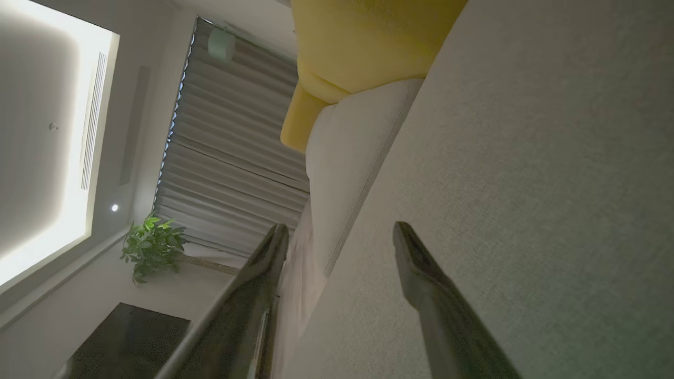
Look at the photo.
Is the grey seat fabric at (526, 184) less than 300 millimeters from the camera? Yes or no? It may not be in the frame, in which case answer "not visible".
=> yes
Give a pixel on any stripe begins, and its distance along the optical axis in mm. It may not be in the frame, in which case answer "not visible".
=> not visible
